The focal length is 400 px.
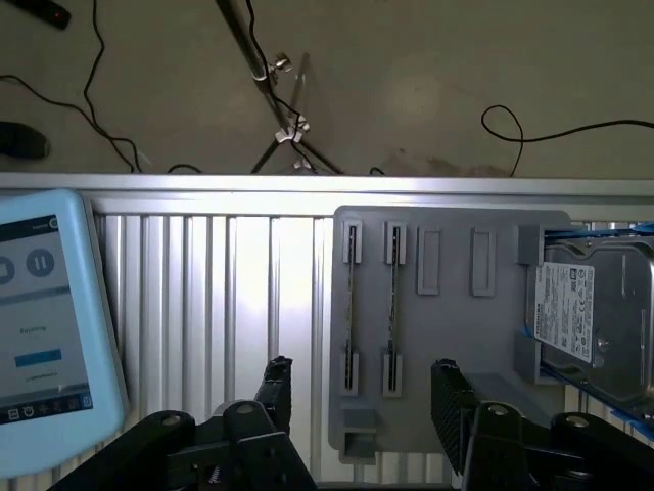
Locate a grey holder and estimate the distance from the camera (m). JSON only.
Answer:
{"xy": [460, 338], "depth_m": 0.349}

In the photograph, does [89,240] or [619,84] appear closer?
[89,240]

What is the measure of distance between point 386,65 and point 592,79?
2.036ft

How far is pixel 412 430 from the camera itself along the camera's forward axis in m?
0.352

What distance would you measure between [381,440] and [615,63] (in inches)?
54.65

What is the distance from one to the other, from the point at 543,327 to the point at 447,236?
10.4 centimetres

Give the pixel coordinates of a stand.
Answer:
[281, 113]

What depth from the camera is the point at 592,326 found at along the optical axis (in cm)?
25.1

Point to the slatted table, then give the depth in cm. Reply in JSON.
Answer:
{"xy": [204, 307], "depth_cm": 36.5}

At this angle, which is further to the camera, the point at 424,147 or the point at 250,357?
the point at 424,147

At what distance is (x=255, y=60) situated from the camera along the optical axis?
485 millimetres

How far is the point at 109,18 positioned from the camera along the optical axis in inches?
48.78

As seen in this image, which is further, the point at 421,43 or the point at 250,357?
the point at 421,43

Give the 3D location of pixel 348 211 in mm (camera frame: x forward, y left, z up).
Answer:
(351, -20, 34)

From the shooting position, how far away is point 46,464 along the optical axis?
32.8 centimetres

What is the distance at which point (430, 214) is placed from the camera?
349 mm

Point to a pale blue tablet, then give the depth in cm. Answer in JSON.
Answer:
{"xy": [46, 327], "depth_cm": 33.0}

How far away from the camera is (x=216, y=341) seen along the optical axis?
0.364 metres

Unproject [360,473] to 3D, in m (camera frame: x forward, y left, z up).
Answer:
(0.362, -0.031, -0.202)

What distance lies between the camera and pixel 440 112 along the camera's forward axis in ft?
3.978

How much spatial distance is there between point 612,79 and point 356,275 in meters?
1.308
